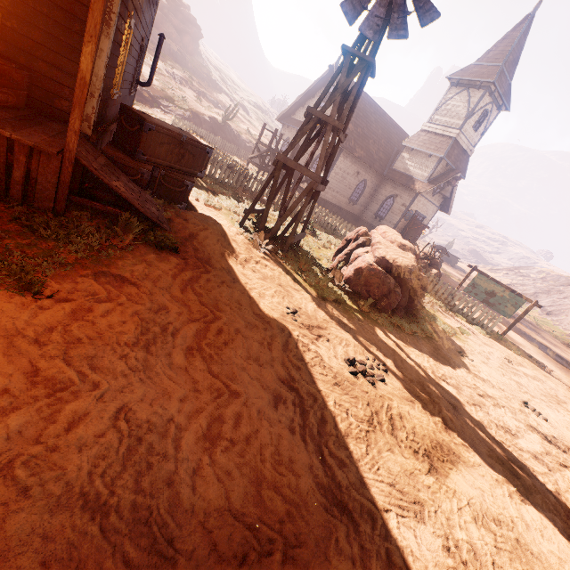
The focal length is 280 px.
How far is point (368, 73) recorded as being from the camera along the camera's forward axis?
287 inches

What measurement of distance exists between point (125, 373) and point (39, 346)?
0.78 metres

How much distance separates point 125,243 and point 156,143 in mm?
3151

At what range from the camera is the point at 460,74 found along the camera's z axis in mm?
22234

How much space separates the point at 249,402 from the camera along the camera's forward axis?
3.28 meters

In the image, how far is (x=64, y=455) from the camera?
2059 millimetres

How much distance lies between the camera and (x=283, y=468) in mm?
2787

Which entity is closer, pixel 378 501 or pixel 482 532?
pixel 378 501

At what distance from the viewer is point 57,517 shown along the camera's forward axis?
179 cm

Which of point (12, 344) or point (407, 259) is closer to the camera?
point (12, 344)

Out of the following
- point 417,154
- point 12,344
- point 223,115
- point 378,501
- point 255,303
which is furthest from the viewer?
point 223,115

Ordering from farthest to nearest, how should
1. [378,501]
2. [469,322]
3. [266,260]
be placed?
1. [469,322]
2. [266,260]
3. [378,501]

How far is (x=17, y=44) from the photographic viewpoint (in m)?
4.68

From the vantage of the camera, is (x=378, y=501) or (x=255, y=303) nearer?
(x=378, y=501)

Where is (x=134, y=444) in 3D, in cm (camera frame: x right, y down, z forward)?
(-124, 131, 234)

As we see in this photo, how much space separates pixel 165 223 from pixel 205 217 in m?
1.36

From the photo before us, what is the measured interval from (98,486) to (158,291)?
260 cm

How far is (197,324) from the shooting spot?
156 inches

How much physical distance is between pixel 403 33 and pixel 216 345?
8.05 meters

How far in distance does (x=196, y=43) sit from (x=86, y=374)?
6445 centimetres

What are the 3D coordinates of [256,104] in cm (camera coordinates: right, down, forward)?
(-599, -3850, 6084)

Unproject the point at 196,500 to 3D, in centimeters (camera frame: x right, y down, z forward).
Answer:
(-69, 167, 221)

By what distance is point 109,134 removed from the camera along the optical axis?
9.02 m
